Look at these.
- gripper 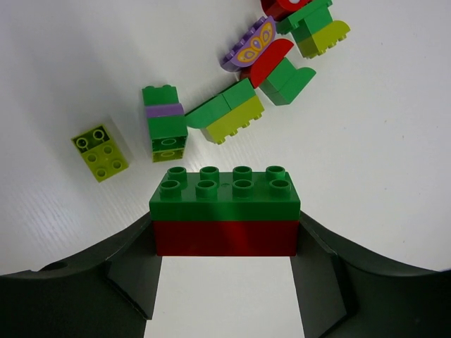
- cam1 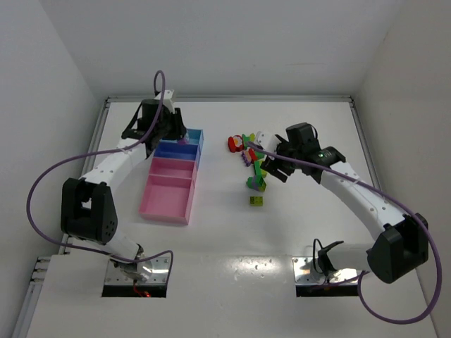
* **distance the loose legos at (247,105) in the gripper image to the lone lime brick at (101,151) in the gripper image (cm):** 14.8
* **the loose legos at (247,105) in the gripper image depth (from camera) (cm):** 28.3
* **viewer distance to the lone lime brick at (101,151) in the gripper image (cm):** 25.9
